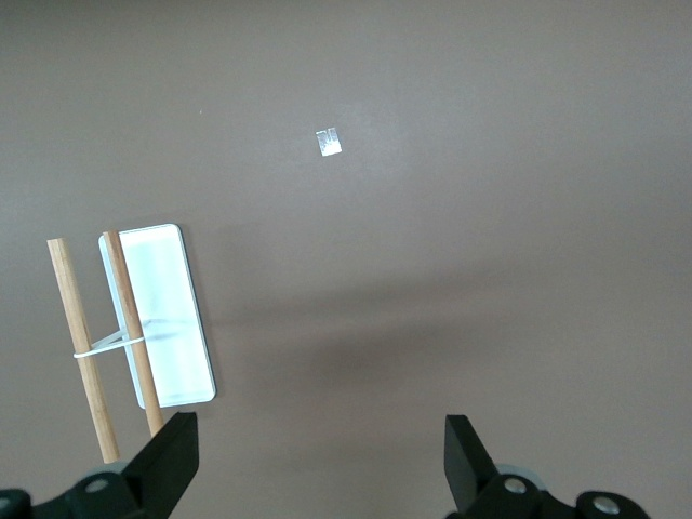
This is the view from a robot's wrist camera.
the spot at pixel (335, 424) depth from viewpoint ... 562mm
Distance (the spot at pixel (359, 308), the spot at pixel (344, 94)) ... 263mm
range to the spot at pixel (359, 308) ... 537mm
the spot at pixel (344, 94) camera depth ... 500mm
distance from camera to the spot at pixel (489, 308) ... 531mm
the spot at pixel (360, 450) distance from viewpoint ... 566mm
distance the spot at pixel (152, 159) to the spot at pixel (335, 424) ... 416mm
